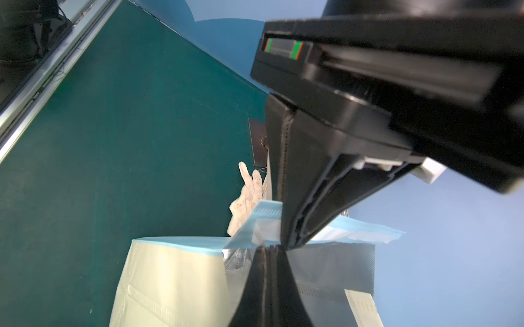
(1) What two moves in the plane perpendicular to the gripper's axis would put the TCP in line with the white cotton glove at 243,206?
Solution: The gripper should go 2 in left and 8 in down.
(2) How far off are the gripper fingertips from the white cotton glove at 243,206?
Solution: Something like 14 in.
